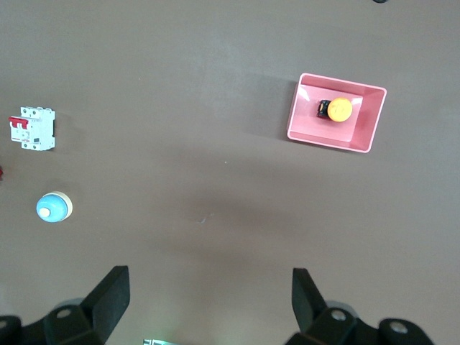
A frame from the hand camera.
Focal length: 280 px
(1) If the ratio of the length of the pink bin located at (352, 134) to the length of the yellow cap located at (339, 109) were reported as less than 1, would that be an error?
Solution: Yes
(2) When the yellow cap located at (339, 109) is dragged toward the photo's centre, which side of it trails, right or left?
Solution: Right
